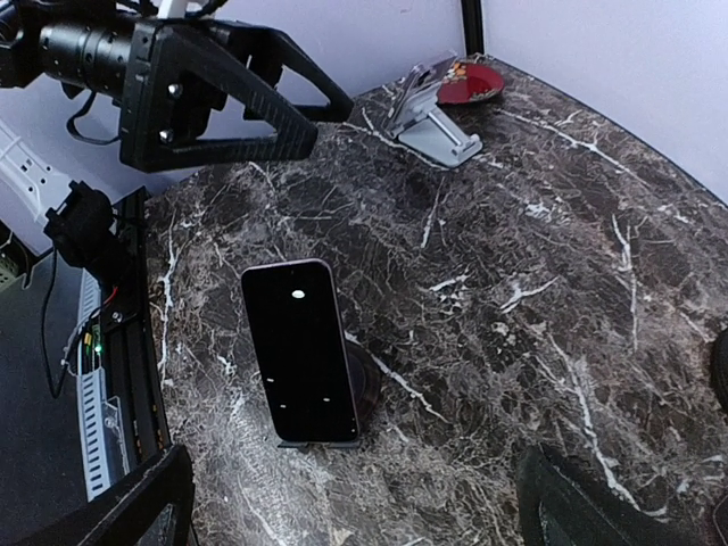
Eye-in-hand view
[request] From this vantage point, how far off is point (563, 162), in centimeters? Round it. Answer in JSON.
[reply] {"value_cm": 44}
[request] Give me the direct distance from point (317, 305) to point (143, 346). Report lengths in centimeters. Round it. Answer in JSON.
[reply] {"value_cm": 27}
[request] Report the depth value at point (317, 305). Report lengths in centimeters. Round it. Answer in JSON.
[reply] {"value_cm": 27}
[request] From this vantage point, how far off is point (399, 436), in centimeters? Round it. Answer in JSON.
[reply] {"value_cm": 30}
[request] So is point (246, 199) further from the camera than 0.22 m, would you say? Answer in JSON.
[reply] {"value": true}
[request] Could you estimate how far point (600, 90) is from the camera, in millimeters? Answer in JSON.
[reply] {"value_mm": 490}
